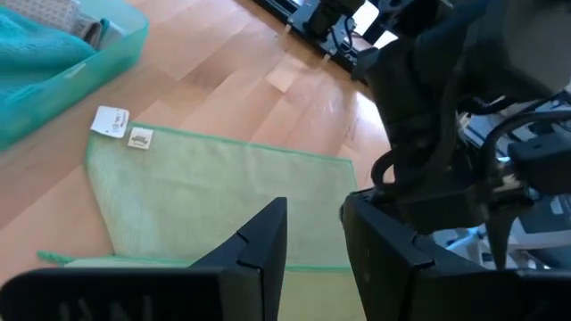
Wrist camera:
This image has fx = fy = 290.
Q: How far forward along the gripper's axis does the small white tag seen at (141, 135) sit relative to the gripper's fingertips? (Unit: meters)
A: 0.269 meters.
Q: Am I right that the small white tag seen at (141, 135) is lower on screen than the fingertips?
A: No.
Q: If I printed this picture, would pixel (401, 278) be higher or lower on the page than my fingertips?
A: Lower.
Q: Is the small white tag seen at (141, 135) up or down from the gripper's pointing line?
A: Down.
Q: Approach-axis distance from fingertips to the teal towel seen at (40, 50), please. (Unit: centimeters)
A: 24.3 centimeters.
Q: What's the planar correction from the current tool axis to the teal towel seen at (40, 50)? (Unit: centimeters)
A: 28.6 centimeters left, 6.5 centimeters up.
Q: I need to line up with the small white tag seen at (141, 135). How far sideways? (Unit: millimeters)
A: 203 millimeters left.
